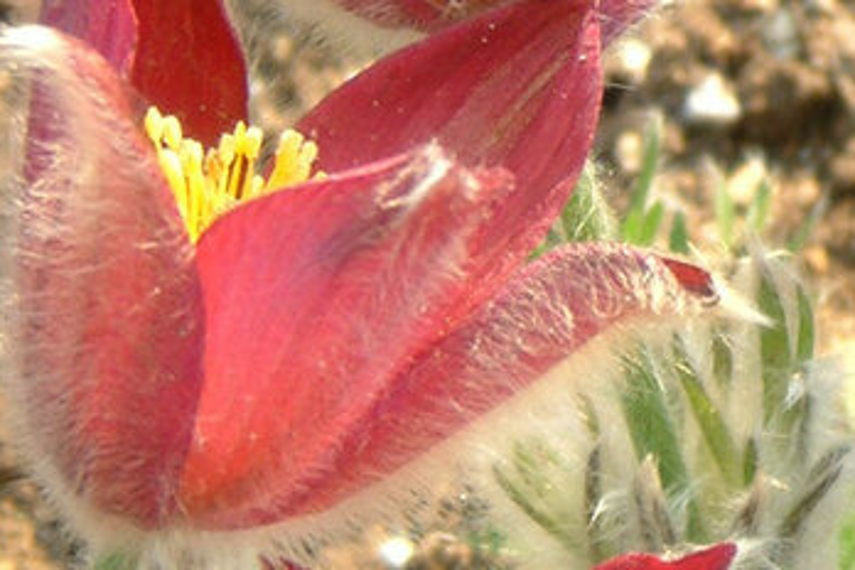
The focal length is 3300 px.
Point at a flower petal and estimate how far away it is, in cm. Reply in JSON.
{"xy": [99, 293], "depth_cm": 24.1}
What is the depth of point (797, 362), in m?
0.311
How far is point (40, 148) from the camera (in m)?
0.248
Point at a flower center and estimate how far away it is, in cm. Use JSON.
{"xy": [222, 168], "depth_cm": 27.2}
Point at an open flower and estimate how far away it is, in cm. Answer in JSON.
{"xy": [283, 254], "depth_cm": 23.8}
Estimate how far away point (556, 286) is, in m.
0.246
